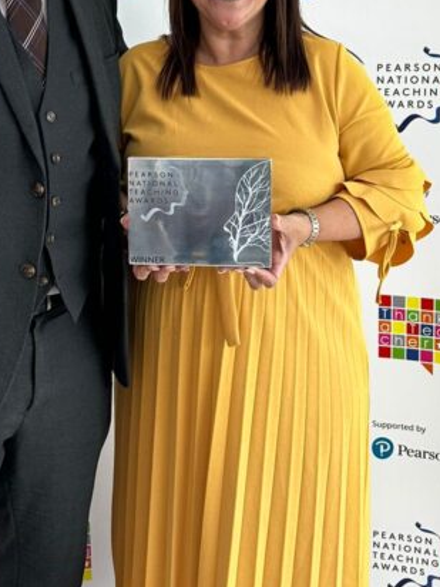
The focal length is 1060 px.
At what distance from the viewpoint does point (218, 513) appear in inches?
85.3

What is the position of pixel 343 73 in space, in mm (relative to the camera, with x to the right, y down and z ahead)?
(246, -437, 2077)

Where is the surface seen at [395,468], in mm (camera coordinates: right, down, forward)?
(485, 478, 3054)

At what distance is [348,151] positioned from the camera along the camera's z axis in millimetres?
2126

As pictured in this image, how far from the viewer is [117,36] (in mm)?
2196

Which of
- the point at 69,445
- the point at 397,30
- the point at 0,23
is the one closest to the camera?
the point at 0,23

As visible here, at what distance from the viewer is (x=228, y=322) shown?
2035 millimetres

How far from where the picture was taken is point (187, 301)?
2084 mm

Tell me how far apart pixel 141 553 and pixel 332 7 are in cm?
144

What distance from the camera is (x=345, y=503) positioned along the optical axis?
221 cm

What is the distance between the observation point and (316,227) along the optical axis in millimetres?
2003

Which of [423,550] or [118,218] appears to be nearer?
[118,218]

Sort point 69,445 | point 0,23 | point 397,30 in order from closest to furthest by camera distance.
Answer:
1. point 0,23
2. point 69,445
3. point 397,30

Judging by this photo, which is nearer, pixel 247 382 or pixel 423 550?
pixel 247 382

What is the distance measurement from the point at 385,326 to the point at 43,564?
116 centimetres

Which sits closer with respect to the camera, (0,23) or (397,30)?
(0,23)

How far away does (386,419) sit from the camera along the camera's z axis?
119 inches

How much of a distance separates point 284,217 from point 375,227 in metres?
0.20

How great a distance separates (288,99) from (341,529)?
2.86 feet

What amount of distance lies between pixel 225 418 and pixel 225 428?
22mm

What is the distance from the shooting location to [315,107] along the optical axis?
206cm

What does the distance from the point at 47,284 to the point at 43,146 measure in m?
0.27

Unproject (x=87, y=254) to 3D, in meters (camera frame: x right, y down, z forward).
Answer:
(-0.26, -0.08, 2.05)
